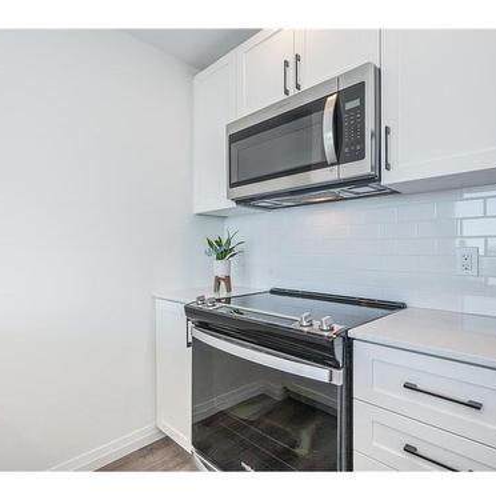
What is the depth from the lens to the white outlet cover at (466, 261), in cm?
130.7
